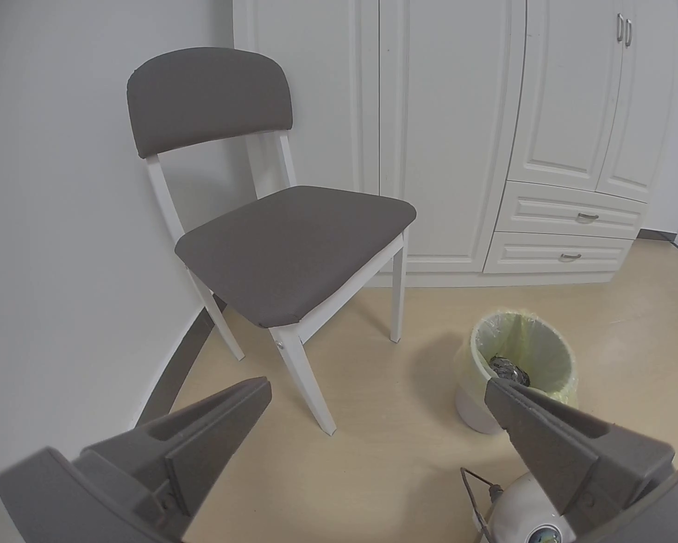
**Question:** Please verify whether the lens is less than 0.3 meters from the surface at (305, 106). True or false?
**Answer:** false

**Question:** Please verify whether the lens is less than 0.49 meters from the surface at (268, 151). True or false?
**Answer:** false

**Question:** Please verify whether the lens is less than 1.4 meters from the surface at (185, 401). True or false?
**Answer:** true

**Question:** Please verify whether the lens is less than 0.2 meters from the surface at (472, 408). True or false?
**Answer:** false

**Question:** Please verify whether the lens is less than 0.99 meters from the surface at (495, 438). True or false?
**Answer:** true

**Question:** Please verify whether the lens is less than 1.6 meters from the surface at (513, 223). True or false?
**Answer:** true

